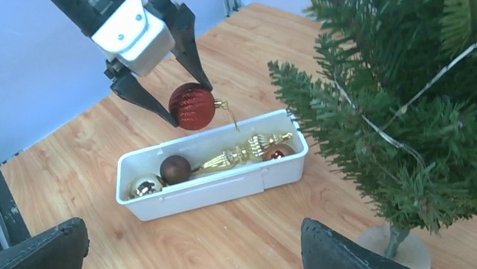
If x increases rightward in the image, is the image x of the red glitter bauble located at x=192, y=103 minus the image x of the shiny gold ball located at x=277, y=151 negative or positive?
negative

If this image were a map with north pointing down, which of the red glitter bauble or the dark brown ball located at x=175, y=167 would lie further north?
the dark brown ball

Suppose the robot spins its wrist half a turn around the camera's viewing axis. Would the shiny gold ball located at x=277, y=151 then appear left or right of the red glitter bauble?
left

